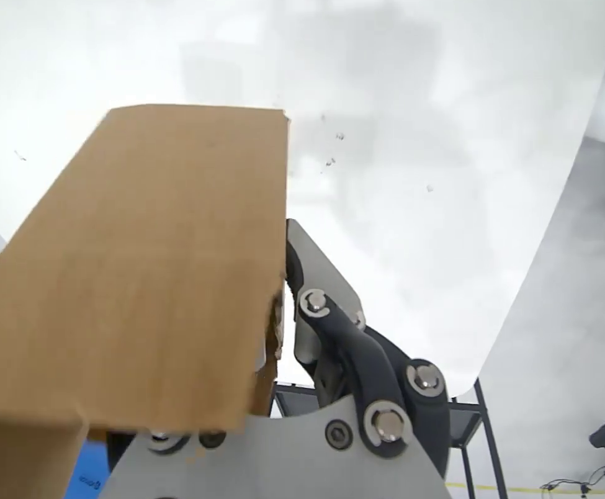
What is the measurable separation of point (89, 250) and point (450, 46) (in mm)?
204

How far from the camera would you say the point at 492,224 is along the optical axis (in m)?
0.238

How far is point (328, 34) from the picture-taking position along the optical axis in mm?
166

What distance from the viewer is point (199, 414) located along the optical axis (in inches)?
2.19

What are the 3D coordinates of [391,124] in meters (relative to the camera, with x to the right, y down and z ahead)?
(0.059, -0.083, 0.197)

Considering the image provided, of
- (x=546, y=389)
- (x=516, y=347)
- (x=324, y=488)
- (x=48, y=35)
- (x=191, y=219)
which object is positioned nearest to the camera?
(x=324, y=488)

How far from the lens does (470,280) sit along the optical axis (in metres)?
0.278

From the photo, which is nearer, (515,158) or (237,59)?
(237,59)

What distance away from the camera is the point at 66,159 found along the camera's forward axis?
0.249 m

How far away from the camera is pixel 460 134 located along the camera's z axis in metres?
0.196

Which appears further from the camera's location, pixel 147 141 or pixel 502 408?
pixel 502 408

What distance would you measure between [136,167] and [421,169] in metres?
0.190

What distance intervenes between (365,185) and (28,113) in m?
0.297

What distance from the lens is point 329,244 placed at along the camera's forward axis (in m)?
0.272

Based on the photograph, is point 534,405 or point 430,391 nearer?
point 430,391

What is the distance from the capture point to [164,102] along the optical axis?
203 millimetres

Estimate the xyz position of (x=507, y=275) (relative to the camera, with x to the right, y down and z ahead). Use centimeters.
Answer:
(17.7, 2.2, 26.9)

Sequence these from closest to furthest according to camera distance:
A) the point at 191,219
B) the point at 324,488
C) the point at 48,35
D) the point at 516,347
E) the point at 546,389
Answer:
the point at 324,488, the point at 191,219, the point at 48,35, the point at 516,347, the point at 546,389

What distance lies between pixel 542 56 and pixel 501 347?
59.13 inches

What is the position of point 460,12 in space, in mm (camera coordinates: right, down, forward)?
(87, -128, 153)

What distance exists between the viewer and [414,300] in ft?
0.992

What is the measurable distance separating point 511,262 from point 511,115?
12.7cm

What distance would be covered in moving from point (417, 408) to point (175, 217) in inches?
2.99
